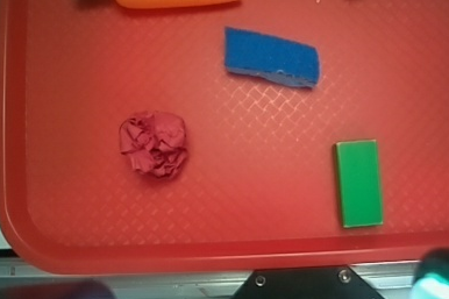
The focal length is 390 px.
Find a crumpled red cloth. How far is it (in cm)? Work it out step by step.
Location: (154, 146)
Edges: (120, 145), (186, 145)
Apparent size = 186 - 120 = 66 px
True size ≈ 4.4 cm
Depth = focal length × true size / apparent size = 390 × 4.4 / 66 = 26.0 cm
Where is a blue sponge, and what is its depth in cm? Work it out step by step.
Location: (270, 56)
Edges: (225, 48), (320, 70)
Apparent size = √((320 - 225)² + (70 - 48)²) = 98 px
True size ≈ 6.9 cm
Depth = focal length × true size / apparent size = 390 × 6.9 / 98 = 27.5 cm
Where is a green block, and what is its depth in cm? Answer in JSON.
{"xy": [357, 184], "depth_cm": 26.0}
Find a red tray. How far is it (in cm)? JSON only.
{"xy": [38, 189], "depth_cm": 27.2}
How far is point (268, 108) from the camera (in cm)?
27.5
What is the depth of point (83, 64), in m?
0.28
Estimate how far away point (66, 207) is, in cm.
27.0
